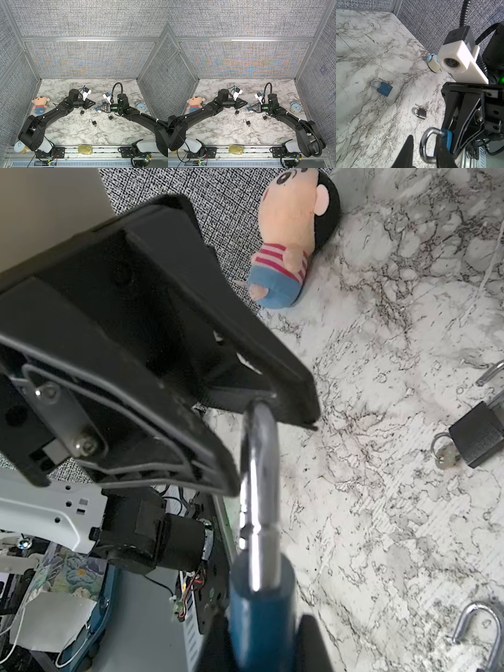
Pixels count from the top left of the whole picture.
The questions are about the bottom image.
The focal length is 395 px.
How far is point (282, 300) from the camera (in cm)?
54.2
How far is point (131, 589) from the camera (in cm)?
73.6
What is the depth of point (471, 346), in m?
0.288
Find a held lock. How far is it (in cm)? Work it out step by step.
Location: (262, 643)
Endpoints: (229, 592), (294, 592)
Size in the image = 294 − 229 = 65 px
True size ≈ 1.2 cm
Depth = focal length × true size / size in the image = 395 × 1.2 / 65 = 7.3 cm
